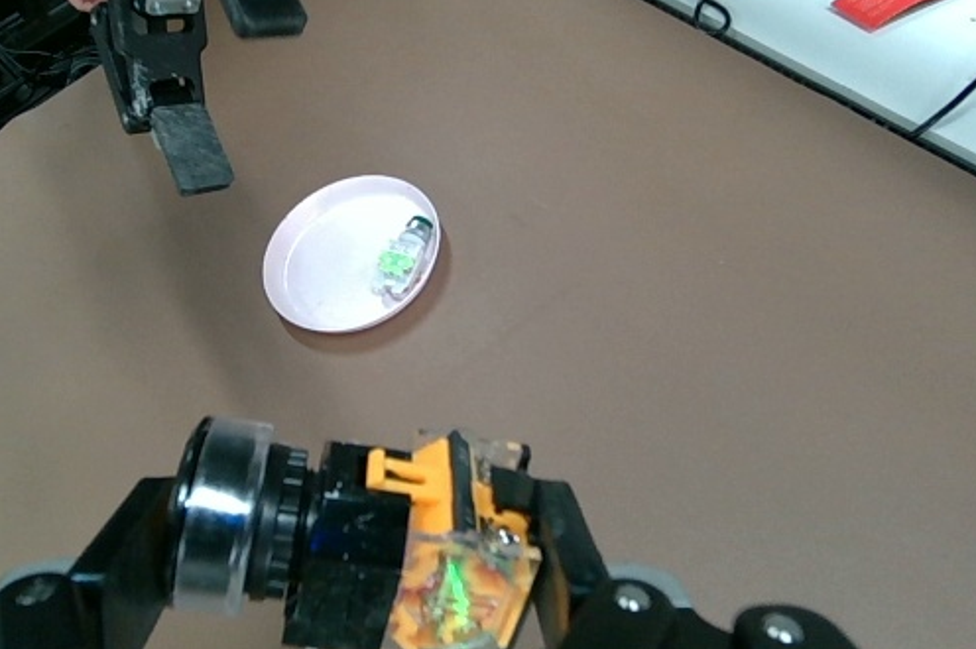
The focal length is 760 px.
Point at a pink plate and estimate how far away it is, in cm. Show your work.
Location: (307, 274)
Opposite edges: (269, 296), (436, 213)
Apparent span = √((436 - 269)² + (296 - 213)²) = 186 px
Actual span ≈ 18.0 cm
Distance from the camera = focal length × actual span / apparent span = 760 × 18.0 / 186 = 73.5 cm
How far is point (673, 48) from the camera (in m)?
0.80
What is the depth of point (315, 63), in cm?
95.7
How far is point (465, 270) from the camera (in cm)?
71.0
